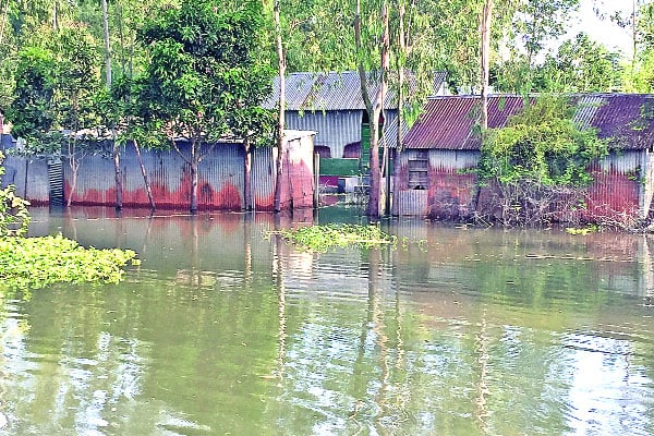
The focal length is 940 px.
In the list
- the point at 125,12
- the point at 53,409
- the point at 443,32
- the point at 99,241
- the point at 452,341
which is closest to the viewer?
the point at 53,409

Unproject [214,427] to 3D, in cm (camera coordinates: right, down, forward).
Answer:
(-104, 194, 868)

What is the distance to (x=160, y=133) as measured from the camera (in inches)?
1187

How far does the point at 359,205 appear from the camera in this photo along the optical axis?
110 ft

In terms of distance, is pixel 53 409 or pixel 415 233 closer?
pixel 53 409

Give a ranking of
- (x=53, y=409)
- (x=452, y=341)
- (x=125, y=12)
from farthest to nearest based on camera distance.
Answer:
(x=125, y=12) > (x=452, y=341) > (x=53, y=409)

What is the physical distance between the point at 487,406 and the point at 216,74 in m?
20.8

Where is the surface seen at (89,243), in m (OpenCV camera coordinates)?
(-5.55, 0.60, 21.92)

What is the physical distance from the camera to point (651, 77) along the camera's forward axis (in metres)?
30.4

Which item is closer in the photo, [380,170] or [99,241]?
[99,241]

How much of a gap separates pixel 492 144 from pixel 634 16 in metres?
18.9

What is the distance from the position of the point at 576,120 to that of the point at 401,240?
7915mm

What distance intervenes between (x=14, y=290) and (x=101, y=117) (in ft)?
52.7

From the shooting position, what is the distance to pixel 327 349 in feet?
38.4

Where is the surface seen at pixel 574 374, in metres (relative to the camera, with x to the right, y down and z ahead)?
(2.84, 1.79, 10.72)

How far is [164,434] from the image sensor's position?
8461 millimetres

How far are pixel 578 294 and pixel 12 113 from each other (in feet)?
70.5

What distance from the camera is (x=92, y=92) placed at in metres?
31.2

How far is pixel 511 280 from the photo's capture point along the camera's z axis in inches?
682

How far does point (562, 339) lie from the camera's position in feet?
41.1

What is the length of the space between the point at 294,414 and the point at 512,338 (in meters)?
4.46

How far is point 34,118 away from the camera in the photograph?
3100 cm

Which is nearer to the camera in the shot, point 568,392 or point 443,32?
point 568,392
